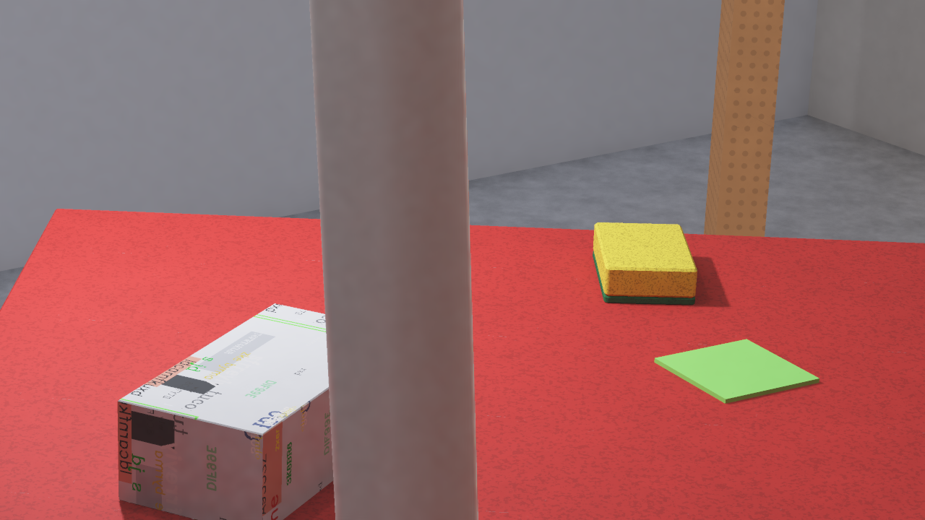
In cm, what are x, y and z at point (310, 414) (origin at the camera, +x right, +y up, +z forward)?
(-9.8, -10.0, 151.6)

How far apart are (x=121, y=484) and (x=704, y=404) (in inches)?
17.38

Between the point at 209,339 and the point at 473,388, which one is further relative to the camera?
the point at 209,339

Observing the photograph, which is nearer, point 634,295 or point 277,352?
point 277,352

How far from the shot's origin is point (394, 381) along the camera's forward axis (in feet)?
3.162

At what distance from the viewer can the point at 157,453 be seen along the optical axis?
1.501 meters

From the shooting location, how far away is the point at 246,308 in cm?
185.9

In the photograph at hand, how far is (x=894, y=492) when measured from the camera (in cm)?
158.3

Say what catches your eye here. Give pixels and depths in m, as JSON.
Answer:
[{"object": "sponge", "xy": [644, 263], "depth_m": 1.900}, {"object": "box", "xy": [233, 424], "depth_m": 1.473}]

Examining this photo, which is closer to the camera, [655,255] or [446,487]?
[446,487]

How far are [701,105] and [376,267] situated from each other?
14.490ft

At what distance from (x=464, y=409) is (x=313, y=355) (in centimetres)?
60.8

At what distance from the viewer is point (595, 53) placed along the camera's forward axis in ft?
16.652

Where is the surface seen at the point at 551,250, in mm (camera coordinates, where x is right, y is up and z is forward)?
(76, 8, 2014)

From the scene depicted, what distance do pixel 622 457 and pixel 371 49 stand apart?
747 mm

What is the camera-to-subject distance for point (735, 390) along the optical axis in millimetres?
1730

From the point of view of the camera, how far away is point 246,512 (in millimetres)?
1484

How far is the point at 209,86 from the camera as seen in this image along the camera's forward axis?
14.773ft
